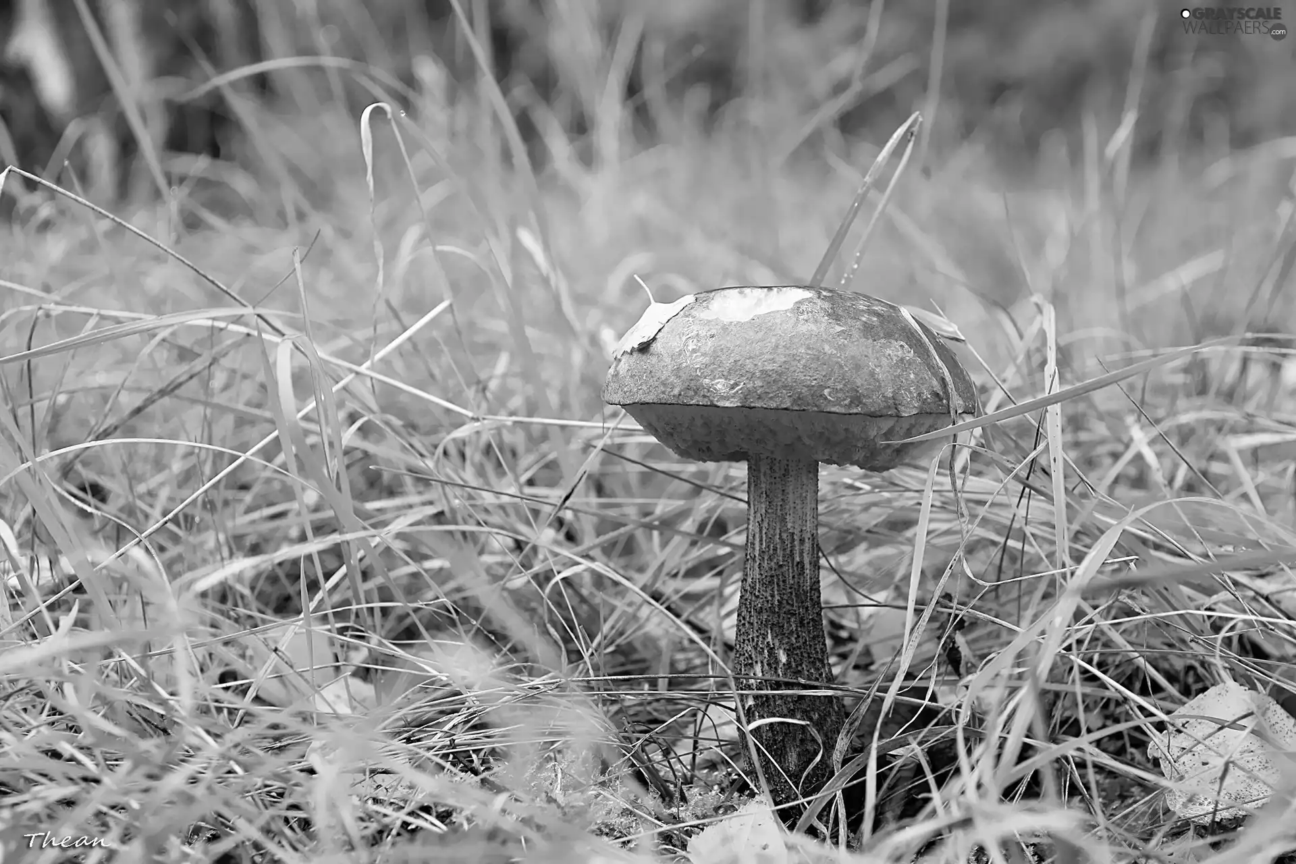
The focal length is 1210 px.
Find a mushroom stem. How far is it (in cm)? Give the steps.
Position in the image: (786, 628)
Edge pixels: (775, 457), (794, 800)
Apparent size = √((794 - 775)² + (800 - 457)²) = 344 px
True size ≈ 9.7 cm
Depth = focal length · true size / apparent size = 1210 · 9.7 / 344 = 34.1 cm
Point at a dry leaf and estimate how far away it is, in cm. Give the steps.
Position in the image: (649, 325)
Edge pixels: (612, 356), (692, 294)
Apparent size = √((692 - 612)² + (356 - 294)²) = 101 px
True size ≈ 2.7 cm
Depth = focal length · true size / apparent size = 1210 · 2.7 / 101 = 32.3 cm
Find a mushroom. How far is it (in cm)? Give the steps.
Position in the image: (781, 433)
Edge pixels: (781, 289), (790, 802)
Apparent size = √((790 - 781)² + (802 - 289)²) = 513 px
True size ≈ 13.4 cm
Depth = focal length · true size / apparent size = 1210 · 13.4 / 513 = 31.6 cm
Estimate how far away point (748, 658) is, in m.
0.348
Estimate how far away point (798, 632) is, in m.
0.345
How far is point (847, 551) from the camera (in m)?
0.437
